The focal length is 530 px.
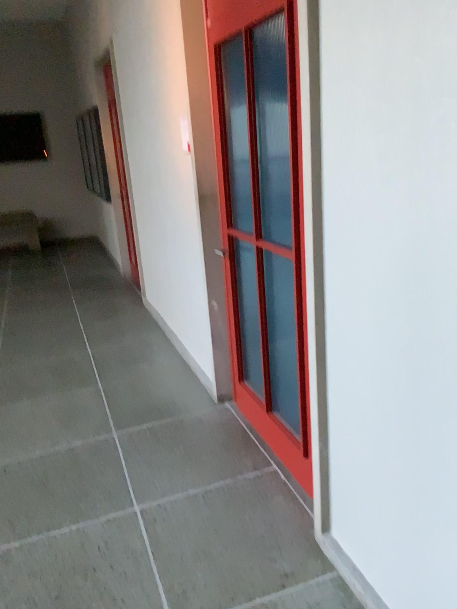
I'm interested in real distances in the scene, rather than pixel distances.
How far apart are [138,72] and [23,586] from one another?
11.0ft

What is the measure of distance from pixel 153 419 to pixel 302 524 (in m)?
1.17

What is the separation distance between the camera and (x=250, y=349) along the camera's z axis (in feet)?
9.03

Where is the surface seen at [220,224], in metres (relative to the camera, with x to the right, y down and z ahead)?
(-0.04, -0.43, 2.82)

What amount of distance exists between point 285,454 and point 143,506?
2.23 feet

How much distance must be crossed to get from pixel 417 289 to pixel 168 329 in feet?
10.4

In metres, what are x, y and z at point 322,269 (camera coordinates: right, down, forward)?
(0.31, -0.12, 1.74)

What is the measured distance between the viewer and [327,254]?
1713 millimetres

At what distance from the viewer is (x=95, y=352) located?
407 centimetres

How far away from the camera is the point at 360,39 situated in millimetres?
1352

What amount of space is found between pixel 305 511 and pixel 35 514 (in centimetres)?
119

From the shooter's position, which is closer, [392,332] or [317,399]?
[392,332]

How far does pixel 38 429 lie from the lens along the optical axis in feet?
10.0

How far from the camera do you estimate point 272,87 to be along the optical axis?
11.4ft

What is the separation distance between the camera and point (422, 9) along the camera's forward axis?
3.71 feet

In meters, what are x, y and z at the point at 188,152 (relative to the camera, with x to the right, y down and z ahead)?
(-0.22, -0.83, 2.87)

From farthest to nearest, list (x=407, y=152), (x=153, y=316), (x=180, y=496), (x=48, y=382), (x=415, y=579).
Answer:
(x=153, y=316), (x=48, y=382), (x=180, y=496), (x=415, y=579), (x=407, y=152)

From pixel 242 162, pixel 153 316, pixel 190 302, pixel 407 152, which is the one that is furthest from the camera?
pixel 153 316

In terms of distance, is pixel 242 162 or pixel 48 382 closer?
pixel 242 162

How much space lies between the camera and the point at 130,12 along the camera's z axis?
382cm

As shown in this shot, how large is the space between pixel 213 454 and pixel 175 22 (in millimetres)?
2328

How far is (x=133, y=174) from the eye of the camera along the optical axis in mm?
4850

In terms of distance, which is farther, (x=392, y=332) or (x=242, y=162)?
(x=242, y=162)
